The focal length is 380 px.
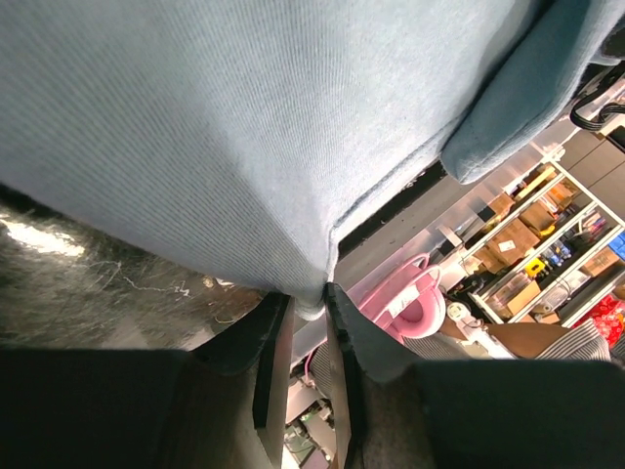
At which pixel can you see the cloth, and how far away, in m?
[244,127], 0.072 m

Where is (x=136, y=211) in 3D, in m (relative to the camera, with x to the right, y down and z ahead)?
(-0.031, -0.005, 0.066)

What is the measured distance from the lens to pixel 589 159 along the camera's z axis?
3.489m

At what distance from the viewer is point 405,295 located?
450mm

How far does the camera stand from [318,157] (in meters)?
0.102

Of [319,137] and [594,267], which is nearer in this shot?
[319,137]

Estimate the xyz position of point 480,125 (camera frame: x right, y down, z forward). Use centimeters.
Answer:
(6.4, -4.3, 14.4)

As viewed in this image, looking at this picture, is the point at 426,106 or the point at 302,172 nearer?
the point at 302,172

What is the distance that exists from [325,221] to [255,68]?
77 millimetres

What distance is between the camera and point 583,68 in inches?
4.33

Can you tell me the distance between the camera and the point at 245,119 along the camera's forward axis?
0.233 feet

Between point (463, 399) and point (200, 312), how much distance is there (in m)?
0.134

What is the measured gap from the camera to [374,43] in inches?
3.08

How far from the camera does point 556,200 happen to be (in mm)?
3484

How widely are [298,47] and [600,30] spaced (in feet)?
0.298

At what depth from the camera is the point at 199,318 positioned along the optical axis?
15.5 centimetres

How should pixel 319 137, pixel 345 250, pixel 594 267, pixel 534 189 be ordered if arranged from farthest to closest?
pixel 534 189 > pixel 594 267 > pixel 345 250 > pixel 319 137

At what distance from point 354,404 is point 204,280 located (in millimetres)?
87
